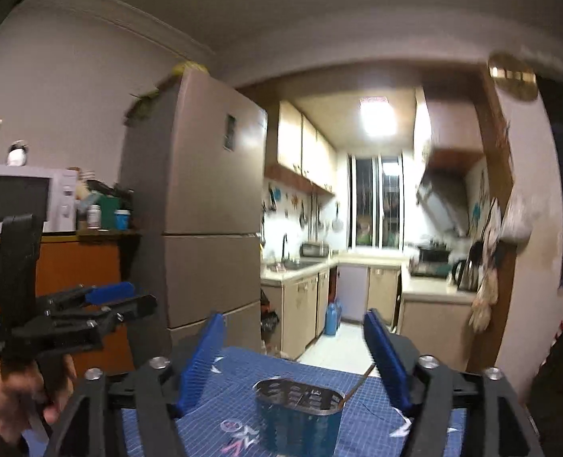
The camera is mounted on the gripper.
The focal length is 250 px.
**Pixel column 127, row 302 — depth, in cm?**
17.1 cm.

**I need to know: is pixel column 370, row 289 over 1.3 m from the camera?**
Yes.

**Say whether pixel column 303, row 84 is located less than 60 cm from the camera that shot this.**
No.

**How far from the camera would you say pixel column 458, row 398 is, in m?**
0.054 m.

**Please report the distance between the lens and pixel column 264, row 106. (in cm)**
175.7 cm.

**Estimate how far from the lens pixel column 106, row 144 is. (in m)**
1.055 m.

